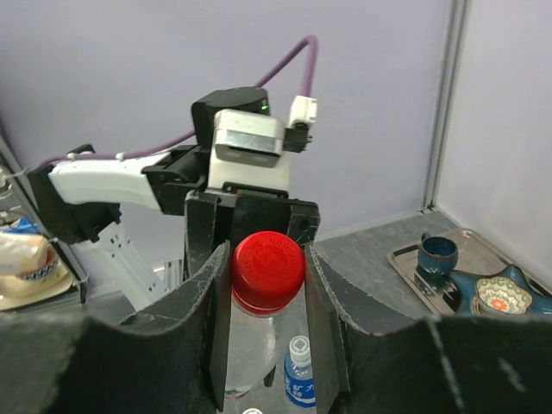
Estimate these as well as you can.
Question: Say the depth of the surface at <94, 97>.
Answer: Approx. 67.9 centimetres.

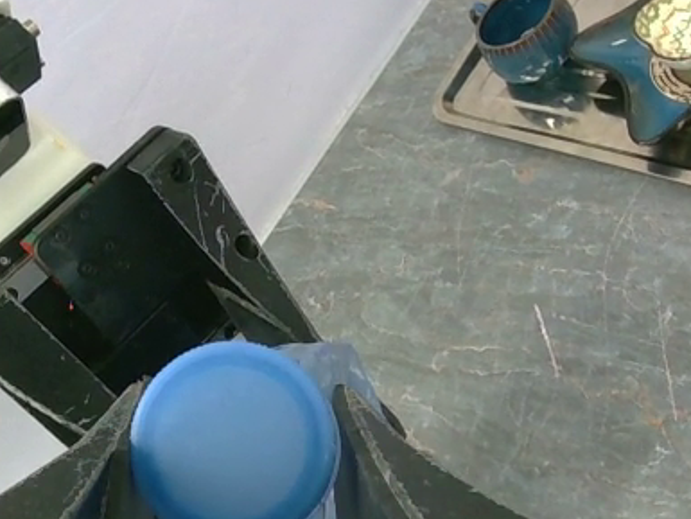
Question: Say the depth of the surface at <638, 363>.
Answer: Approx. 54.1 centimetres.

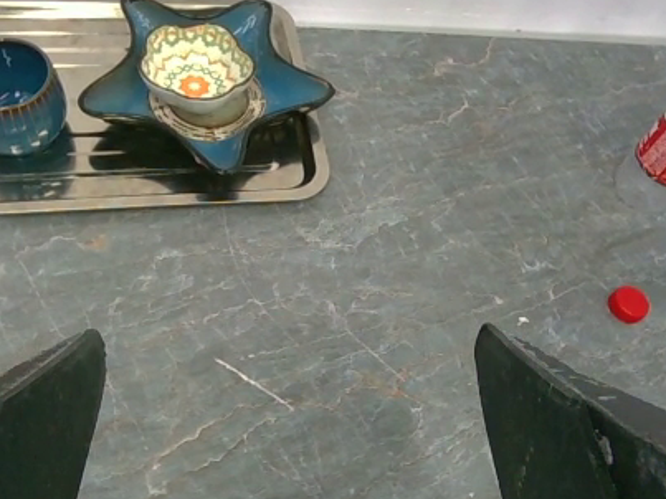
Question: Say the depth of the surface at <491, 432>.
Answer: Approx. 14.0 centimetres.

